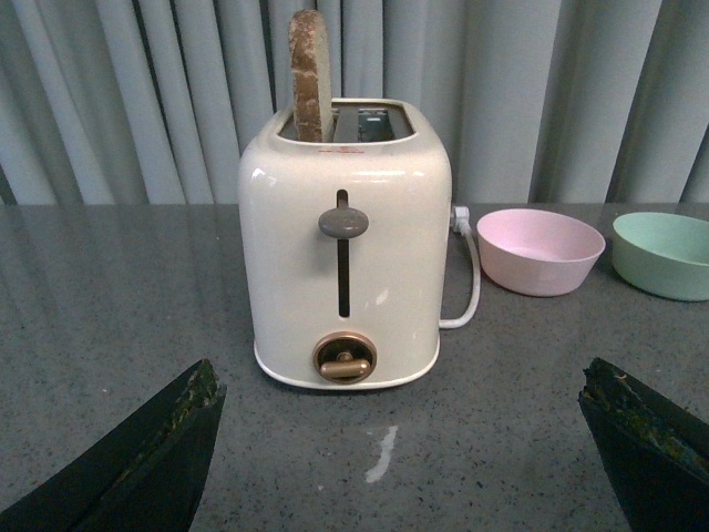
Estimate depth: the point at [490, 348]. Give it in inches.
13.7in.
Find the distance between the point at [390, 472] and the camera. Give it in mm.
251mm.
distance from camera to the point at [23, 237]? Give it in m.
0.529m.
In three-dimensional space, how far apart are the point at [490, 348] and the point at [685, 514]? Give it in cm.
28.0cm.
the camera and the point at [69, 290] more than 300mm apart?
Yes.
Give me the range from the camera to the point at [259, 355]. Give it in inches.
11.7in.
